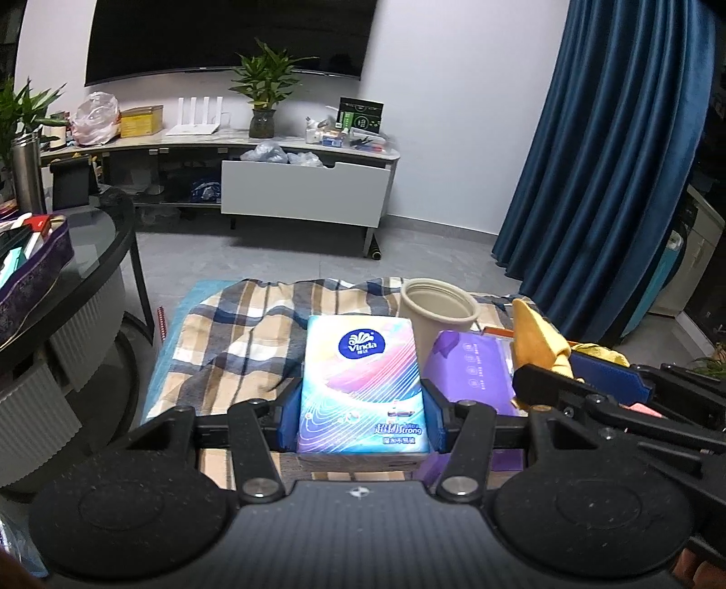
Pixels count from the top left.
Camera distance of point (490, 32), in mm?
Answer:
1144 millimetres
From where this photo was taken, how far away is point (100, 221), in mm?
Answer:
478 millimetres
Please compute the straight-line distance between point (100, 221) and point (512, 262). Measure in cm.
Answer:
165.6 centimetres
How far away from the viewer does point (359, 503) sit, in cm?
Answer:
5.4 centimetres
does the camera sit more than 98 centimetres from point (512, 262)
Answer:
yes
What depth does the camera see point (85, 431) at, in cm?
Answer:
54.0 centimetres
